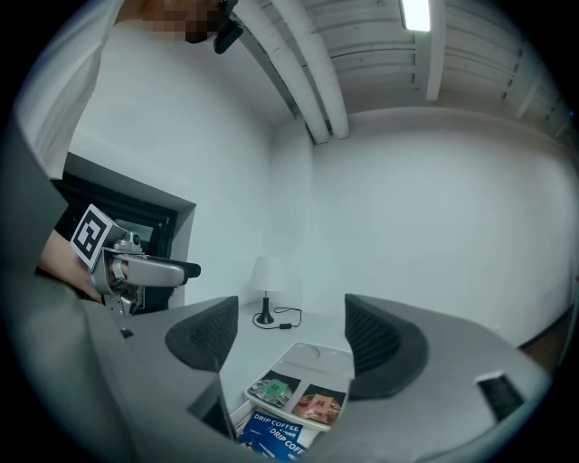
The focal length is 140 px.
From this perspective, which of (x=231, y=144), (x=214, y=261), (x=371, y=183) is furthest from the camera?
(x=371, y=183)

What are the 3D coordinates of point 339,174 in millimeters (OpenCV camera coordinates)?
(459, -505, 1172)

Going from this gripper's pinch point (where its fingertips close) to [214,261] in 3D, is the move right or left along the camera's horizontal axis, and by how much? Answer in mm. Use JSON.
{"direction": "left", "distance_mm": 439}

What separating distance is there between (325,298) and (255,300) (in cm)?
56.4

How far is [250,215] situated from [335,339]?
0.960m

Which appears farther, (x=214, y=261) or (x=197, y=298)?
(x=214, y=261)

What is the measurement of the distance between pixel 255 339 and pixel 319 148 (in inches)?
65.68

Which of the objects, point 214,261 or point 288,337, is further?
point 214,261

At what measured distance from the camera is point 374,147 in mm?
1050

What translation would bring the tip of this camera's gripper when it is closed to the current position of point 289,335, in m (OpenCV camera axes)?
(0.002, 0.444, 0.441)

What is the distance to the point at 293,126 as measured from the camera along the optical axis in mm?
1300

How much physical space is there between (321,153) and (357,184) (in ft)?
1.774

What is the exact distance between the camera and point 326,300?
1003 mm

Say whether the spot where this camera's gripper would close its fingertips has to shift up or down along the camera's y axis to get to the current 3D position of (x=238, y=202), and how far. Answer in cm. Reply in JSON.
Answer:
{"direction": "up", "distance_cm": 25.0}

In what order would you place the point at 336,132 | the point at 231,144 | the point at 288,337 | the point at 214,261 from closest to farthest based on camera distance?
the point at 288,337 → the point at 214,261 → the point at 231,144 → the point at 336,132

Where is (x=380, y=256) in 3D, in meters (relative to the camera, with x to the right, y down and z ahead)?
(0.668, 0.199, 0.892)

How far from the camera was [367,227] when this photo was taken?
3.204 feet

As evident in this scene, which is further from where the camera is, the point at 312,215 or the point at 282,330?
the point at 312,215

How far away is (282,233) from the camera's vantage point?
3.534ft

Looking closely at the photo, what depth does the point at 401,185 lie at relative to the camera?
0.894 meters

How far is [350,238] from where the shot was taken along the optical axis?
1026 millimetres

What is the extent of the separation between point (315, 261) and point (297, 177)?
73.6cm

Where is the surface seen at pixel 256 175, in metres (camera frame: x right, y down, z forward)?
(-0.293, -0.469, 1.129)

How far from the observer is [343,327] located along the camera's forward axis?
60.7cm

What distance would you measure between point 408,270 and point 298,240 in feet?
2.778

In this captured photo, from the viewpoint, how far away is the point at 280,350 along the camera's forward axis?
42.5cm

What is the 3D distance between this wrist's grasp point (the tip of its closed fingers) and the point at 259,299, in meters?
1.113
